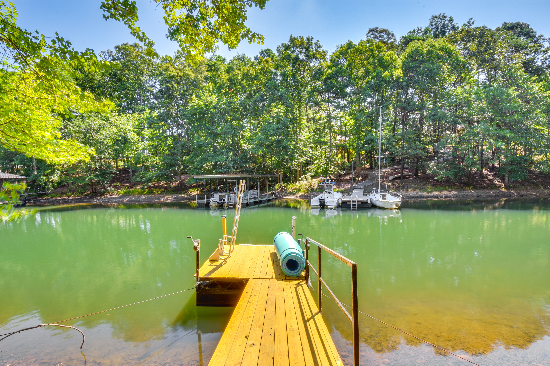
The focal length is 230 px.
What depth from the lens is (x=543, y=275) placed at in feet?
19.8

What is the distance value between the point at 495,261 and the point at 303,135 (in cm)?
2151

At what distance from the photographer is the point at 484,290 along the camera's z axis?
17.3 ft

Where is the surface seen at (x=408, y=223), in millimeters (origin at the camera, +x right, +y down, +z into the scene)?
(7010, 2142, 12172)

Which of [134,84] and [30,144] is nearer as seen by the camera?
[30,144]

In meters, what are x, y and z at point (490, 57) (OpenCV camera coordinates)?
(23.08, -13.50, 24.88)

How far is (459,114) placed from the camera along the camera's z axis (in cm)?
2236

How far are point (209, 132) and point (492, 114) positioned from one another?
2706 centimetres

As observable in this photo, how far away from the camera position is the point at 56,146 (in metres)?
3.90

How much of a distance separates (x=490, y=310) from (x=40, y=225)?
1974cm

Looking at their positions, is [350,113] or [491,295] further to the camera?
[350,113]

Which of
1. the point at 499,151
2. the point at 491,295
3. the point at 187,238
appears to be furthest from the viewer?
the point at 499,151

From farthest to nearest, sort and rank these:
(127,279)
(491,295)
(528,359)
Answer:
(127,279)
(491,295)
(528,359)

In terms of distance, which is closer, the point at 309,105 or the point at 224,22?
the point at 224,22

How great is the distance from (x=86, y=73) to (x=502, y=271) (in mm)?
35587

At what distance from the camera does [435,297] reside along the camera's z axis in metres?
5.02

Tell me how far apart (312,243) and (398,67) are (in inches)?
978

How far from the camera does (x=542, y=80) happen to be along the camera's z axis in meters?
24.4

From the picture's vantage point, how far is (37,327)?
14.5ft

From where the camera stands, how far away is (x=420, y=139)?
78.5 ft

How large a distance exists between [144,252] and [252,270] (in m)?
5.65

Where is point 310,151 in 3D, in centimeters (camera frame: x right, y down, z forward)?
(401, -360, 2628)

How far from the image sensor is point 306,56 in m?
26.3
